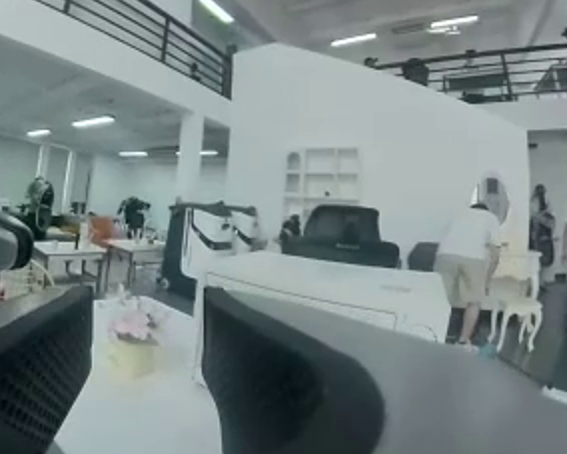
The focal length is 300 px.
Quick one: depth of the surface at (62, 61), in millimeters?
1902 mm
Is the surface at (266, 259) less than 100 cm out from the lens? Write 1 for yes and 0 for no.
1
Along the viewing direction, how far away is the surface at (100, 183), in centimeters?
568.6 cm
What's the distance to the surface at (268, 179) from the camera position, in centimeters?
417.8 cm
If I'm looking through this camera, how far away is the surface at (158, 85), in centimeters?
303.0 cm
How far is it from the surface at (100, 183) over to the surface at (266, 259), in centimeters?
630.9 cm
